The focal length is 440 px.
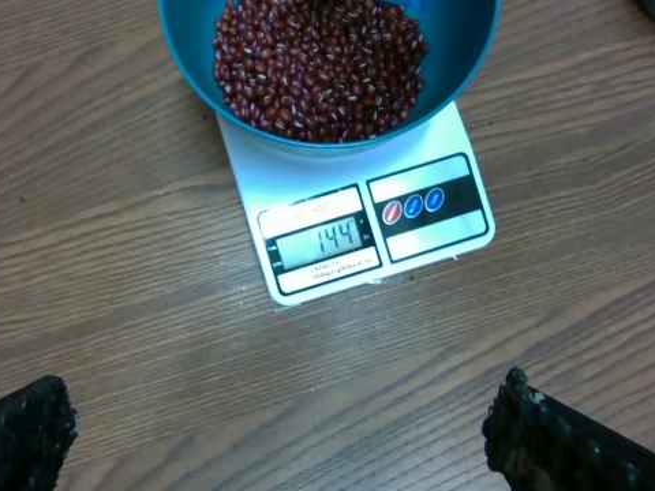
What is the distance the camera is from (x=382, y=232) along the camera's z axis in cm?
28.8

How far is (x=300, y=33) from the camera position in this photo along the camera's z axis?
10.22 inches

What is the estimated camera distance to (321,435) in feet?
0.933

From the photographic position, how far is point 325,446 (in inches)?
11.17

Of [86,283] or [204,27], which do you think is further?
[86,283]

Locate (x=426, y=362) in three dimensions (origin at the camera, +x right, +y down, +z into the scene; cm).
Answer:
(6.4, 7.6, 29.6)

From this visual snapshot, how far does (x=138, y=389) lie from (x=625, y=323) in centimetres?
32.4

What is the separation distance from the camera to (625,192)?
32.1 cm

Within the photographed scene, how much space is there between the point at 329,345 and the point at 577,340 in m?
0.164

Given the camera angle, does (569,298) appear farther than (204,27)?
Yes

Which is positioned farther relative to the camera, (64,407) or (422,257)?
(422,257)

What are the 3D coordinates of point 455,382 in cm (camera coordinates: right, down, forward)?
(8.2, 8.9, 29.5)

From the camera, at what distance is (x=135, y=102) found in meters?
0.304

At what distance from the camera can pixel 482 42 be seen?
8.57 inches

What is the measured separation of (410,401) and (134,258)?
206 millimetres

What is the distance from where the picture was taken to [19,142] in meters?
0.294

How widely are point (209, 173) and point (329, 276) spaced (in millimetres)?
109

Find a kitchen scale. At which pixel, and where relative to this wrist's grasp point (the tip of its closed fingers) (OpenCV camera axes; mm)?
[377,224], offset (40, -47, 193)
